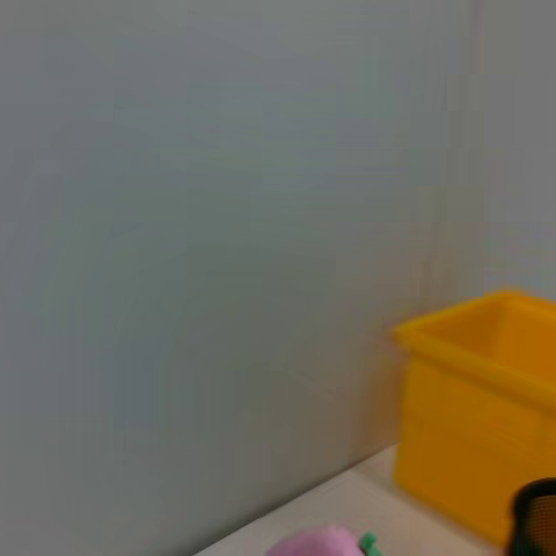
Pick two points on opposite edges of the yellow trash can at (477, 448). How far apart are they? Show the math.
Actual size ≈ 15.5 cm
Opposite edges: (477, 300), (477, 532)
Size in the image = 532 - 300 = 232 px
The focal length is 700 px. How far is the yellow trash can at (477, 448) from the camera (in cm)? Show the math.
Distance = focal length · actual size / size in the image = 700 · 15.5 / 232 = 46.8 cm
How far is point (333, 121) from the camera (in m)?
0.382
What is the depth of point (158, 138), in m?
0.307
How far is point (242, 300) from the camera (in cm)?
37.8
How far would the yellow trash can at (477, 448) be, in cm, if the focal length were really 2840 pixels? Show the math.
Distance = focal length · actual size / size in the image = 2840 · 15.5 / 232 = 189.7 cm
